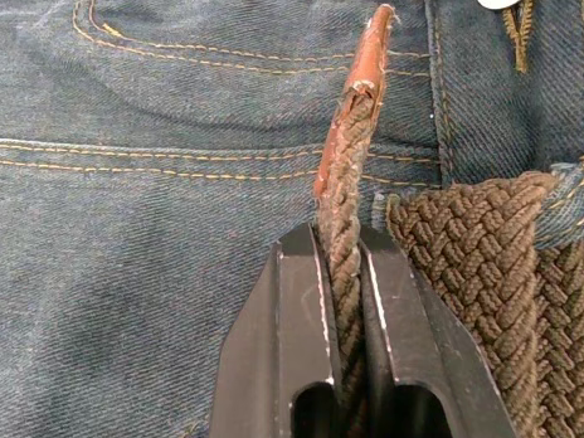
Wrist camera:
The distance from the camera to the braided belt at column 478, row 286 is 3.4 inches.
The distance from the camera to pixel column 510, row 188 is 3.5 inches.
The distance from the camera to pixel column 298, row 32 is 5.6 inches.
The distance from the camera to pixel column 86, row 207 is 5.5 inches.
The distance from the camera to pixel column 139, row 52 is 6.2 inches.
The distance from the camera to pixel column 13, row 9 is 7.4 inches.
